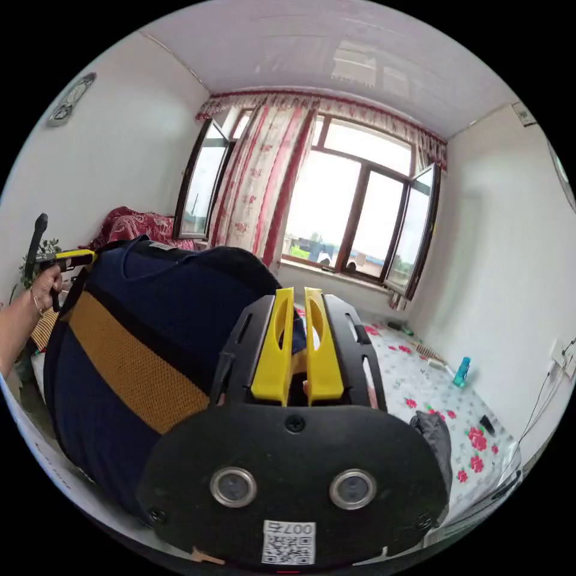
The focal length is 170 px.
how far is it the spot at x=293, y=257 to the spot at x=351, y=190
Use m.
1.15 m
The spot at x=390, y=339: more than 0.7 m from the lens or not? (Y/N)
Y
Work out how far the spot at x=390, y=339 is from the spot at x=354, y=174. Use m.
2.01 m
